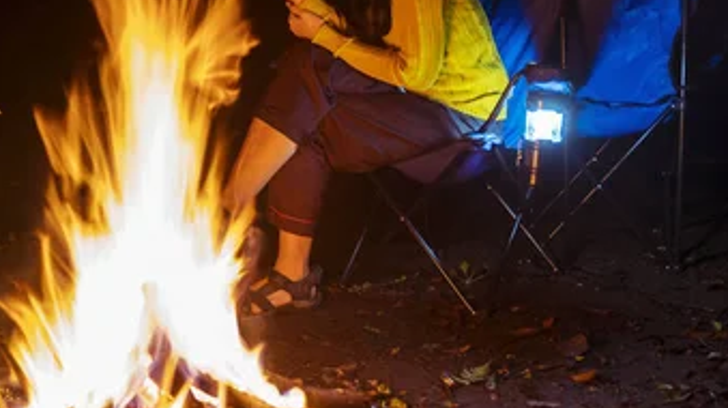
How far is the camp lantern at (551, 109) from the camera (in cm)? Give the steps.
Edge pixels: (550, 66), (547, 144)
True span ~ 36.5 cm
Apparent span = sqrt((550 - 547)**2 + (144 - 66)**2) = 78 px
Focal length ~ 1020 px
Depth = focal length * true span / apparent span = 1020 * 36.5 / 78 = 477.3 cm
